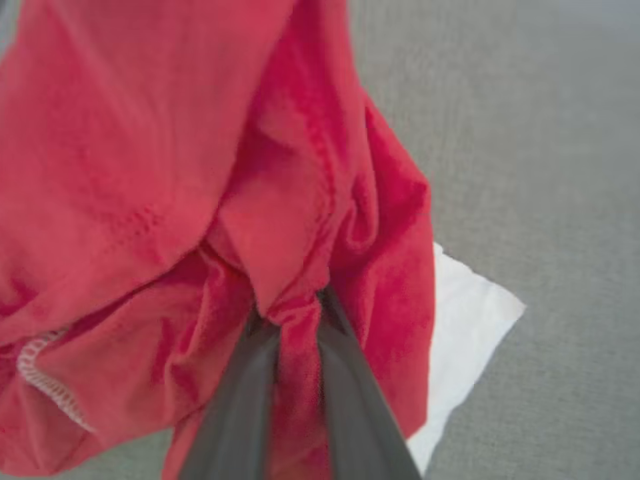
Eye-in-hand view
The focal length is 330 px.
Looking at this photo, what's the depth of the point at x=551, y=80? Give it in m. 0.196 metres
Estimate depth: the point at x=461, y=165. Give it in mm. 175 millimetres
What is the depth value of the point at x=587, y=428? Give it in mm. 167 millimetres
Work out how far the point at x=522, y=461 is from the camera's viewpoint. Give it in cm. 16.2 centimetres
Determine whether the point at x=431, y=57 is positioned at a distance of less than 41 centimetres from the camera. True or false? true
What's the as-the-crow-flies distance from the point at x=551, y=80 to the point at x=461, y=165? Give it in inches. 3.5 inches
